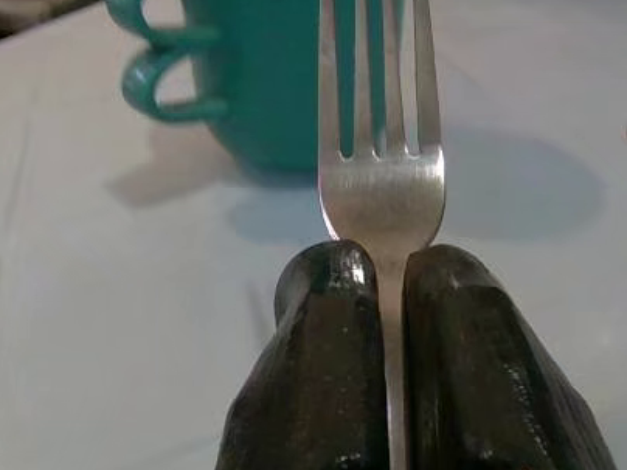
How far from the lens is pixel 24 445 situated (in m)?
0.143

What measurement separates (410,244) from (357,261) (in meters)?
0.023

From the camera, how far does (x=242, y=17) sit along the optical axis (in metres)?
0.189

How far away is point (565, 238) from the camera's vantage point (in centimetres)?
19.9

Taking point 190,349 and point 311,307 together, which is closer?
point 311,307

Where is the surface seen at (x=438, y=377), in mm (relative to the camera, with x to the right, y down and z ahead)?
(13, 15, 66)

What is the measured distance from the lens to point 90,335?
17.2cm

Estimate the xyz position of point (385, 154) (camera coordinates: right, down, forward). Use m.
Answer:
(0.014, -0.015, 0.120)

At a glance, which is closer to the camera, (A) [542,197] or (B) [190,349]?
(B) [190,349]

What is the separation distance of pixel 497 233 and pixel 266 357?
0.147m

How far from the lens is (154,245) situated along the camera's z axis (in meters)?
0.207

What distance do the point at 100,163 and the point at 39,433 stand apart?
0.136m

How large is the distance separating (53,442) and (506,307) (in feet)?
0.374

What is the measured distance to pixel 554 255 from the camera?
19.2cm

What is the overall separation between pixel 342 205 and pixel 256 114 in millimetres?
100

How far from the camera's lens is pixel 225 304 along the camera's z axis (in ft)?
0.589

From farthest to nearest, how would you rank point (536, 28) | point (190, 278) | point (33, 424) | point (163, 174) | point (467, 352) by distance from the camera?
point (536, 28) > point (163, 174) > point (190, 278) > point (33, 424) > point (467, 352)

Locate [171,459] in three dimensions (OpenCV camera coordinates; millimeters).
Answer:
(-31, 49, 136)

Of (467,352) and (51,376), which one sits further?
(51,376)

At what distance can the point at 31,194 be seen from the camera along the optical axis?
238 millimetres

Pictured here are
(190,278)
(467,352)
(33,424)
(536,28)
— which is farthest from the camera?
(536,28)

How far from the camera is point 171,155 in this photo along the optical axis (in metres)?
0.260

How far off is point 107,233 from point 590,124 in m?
0.204
